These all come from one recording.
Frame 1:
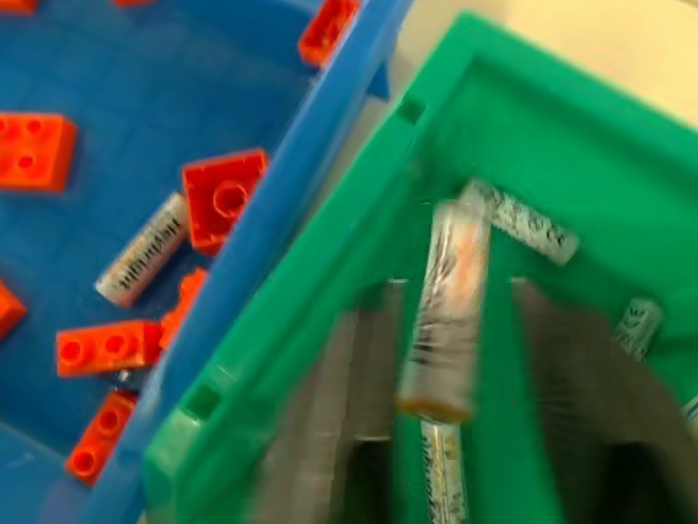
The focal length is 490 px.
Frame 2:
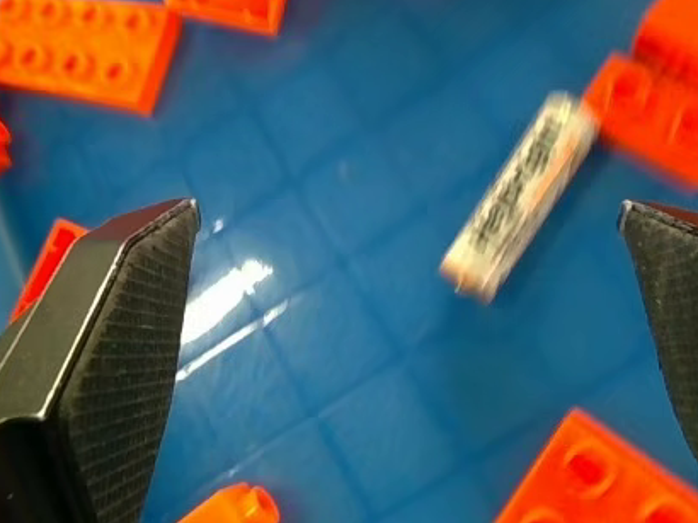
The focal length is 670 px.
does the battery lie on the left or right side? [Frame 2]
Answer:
right
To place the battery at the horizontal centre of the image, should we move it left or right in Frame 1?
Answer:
right
